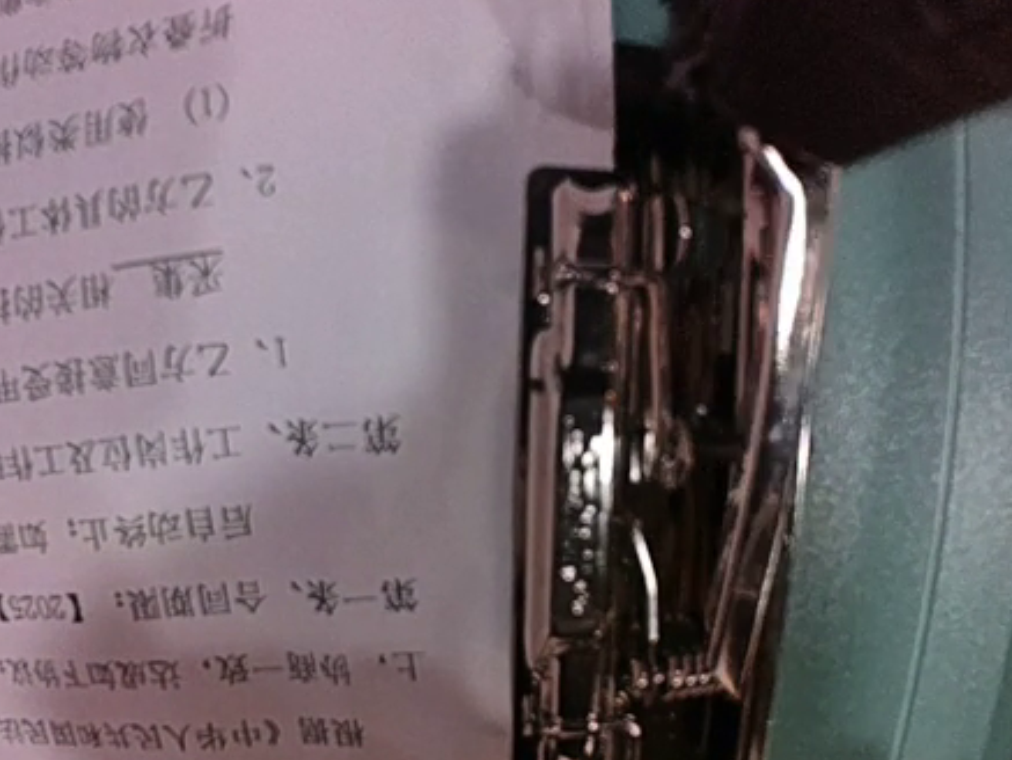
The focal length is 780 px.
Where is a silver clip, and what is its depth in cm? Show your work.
Pixel: (654, 536)
Edge pixels: (517, 467), (804, 478)
Apparent size = √((804 - 517)² + (478 - 467)²) = 287 px
Actual size ≈ 3.2 cm
Distance from the camera = focal length × actual size / apparent size = 780 × 3.2 / 287 = 8.7 cm
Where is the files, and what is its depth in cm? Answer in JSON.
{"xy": [144, 397], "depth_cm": 7.9}
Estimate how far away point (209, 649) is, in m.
0.086
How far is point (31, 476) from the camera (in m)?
0.081
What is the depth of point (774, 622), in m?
0.086
